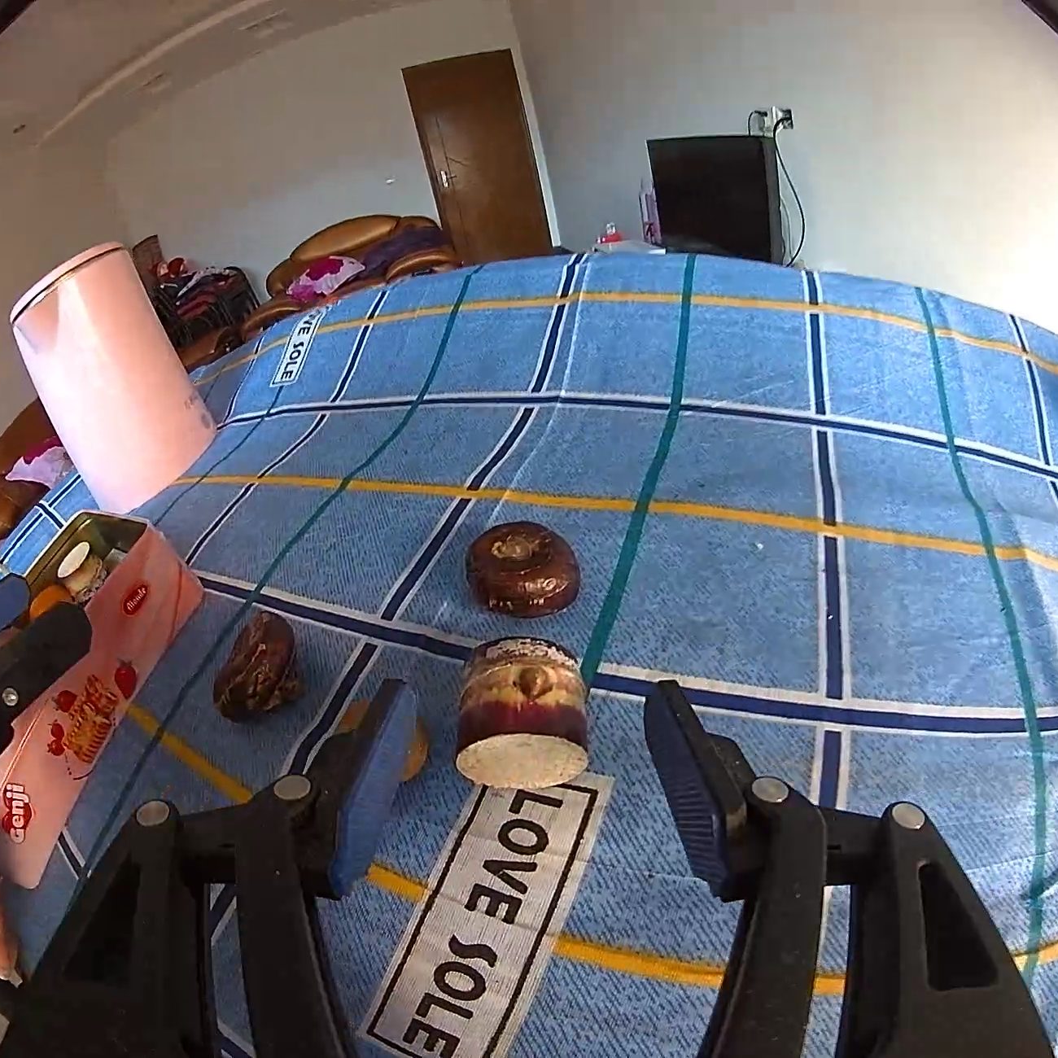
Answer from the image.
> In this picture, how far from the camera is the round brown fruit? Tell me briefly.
The round brown fruit sits about 16.0 cm away.
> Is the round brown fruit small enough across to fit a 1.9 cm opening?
no
